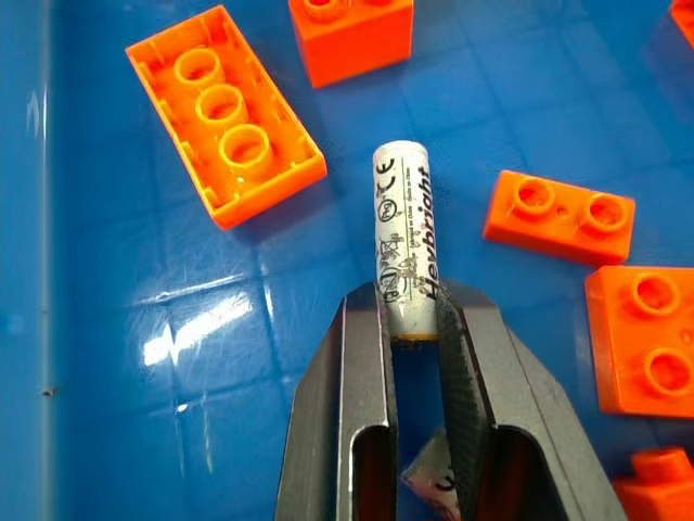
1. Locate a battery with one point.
(402, 242)
